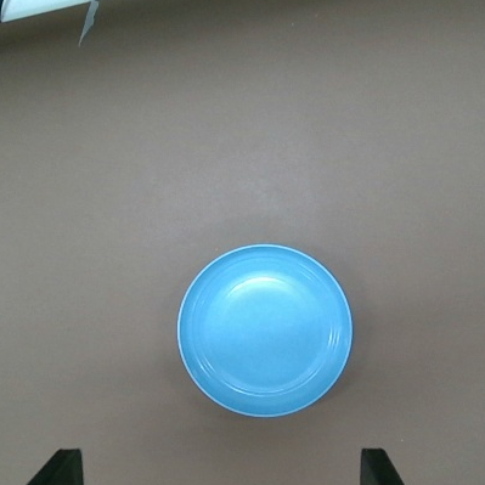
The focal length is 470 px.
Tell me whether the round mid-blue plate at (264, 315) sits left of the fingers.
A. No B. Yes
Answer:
A
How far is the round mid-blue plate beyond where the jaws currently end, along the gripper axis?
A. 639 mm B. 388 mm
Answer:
B
